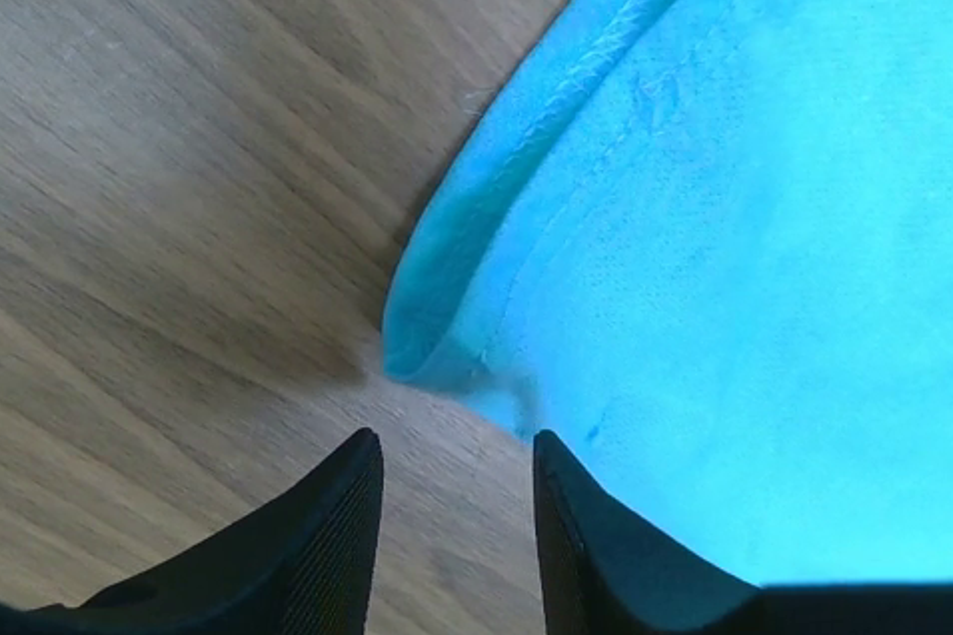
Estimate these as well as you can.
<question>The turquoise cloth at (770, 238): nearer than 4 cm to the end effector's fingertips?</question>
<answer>No.</answer>
